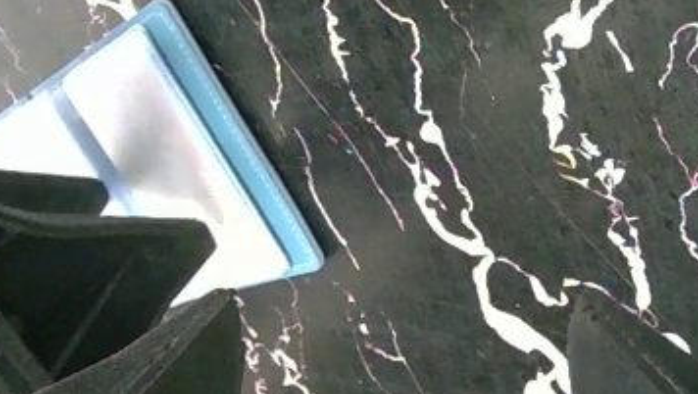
The difference in camera distance, the surface at [14, 44] minus the surface at [583, 193], is 11.9 cm.
The difference in camera distance, the surface at [83, 181] minus the surface at [422, 40], is 10.0 cm.
The difference in camera distance, the surface at [36, 149] minus the surface at [634, 71], is 15.2 cm.
The camera is separated from the surface at [114, 104] by 30.9 cm.
The distance of the surface at [83, 181] from the surface at [36, 149] is about 3.5 cm.
A string stretched from the surface at [422, 40] to the surface at [114, 104] would measure 13.0 cm.
